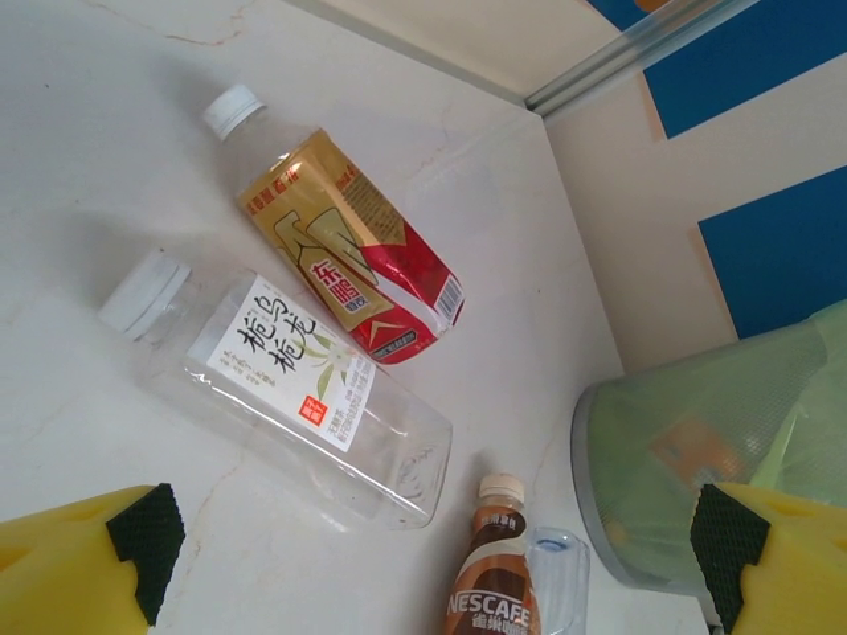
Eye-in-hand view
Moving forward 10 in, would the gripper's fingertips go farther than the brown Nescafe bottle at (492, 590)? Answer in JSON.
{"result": true}
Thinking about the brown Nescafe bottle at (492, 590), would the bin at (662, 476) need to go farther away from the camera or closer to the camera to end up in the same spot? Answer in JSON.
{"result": "closer"}
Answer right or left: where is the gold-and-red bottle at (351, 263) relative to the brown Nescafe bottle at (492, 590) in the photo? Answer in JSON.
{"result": "left"}
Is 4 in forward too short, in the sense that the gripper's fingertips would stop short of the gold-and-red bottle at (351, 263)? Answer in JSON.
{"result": true}
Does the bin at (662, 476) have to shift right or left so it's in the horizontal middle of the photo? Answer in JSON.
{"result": "left"}
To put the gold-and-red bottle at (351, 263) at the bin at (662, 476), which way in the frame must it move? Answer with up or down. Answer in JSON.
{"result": "down"}
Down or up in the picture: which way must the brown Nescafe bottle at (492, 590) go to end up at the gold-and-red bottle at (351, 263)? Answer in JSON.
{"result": "up"}
